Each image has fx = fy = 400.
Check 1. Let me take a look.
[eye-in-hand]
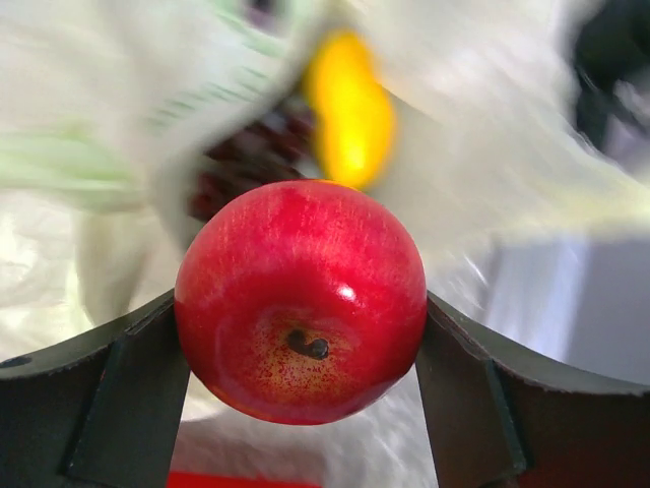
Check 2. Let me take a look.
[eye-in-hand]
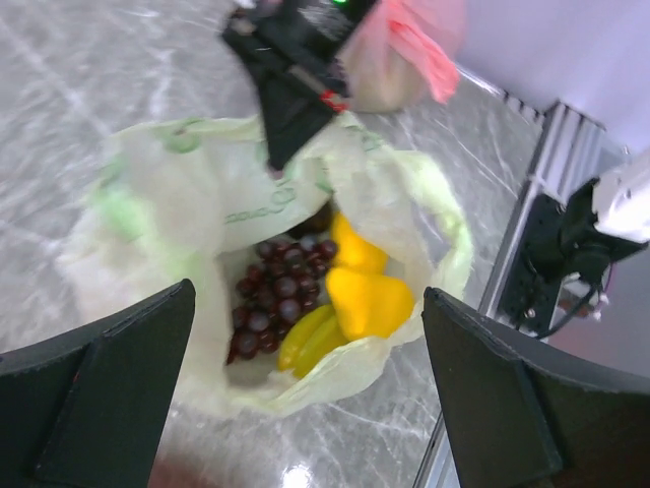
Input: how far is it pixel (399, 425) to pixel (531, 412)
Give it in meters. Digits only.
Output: 0.399
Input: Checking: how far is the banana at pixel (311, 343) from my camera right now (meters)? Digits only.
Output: 0.391
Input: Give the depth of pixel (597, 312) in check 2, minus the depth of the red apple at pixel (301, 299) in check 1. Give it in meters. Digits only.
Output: 0.431
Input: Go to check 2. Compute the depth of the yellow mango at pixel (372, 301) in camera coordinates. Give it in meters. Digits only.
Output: 0.383
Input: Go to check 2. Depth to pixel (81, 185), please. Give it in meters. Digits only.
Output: 0.434
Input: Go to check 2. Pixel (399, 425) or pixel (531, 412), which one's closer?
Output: pixel (531, 412)
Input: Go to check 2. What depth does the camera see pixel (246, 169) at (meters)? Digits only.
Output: 0.346
